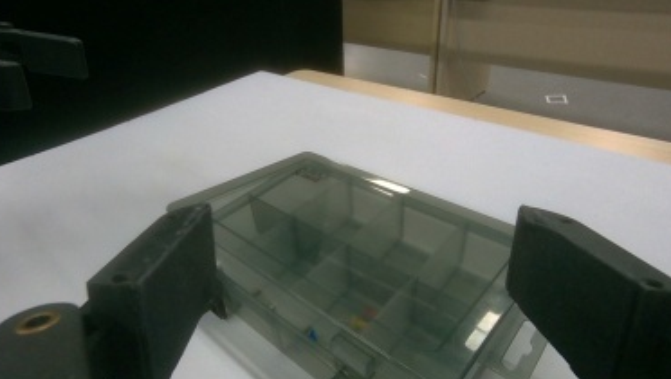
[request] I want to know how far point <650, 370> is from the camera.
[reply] approx. 6.7 cm
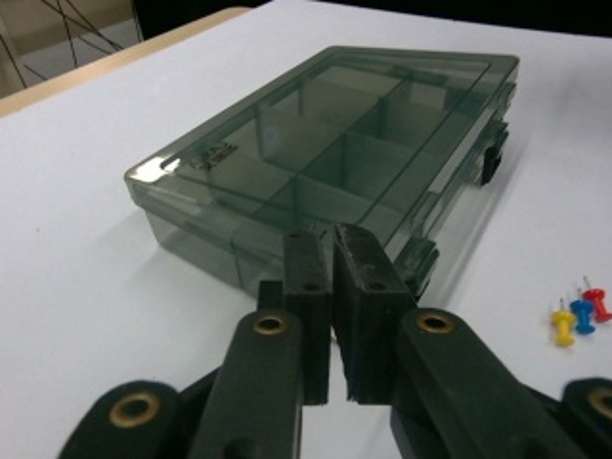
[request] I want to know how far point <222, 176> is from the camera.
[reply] approx. 21.9 cm
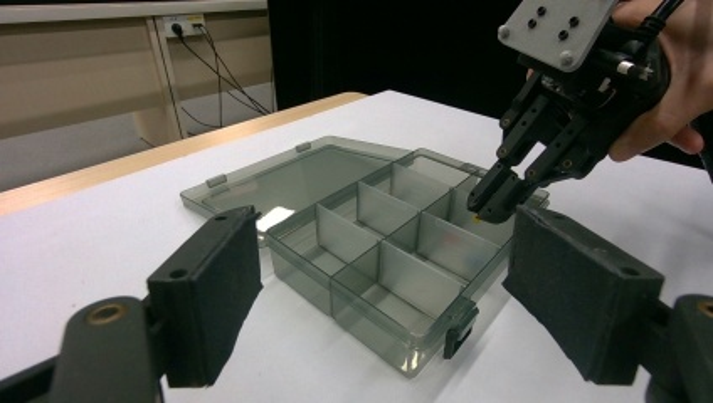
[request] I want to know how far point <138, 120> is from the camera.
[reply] approx. 196.7 cm
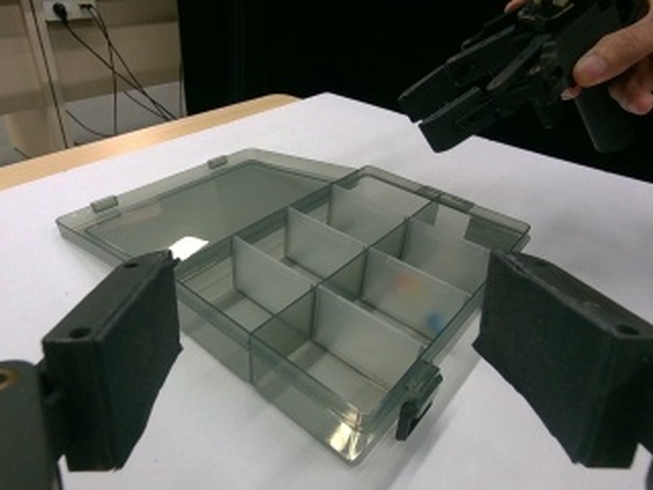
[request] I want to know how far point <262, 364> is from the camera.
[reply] approx. 20.1 cm
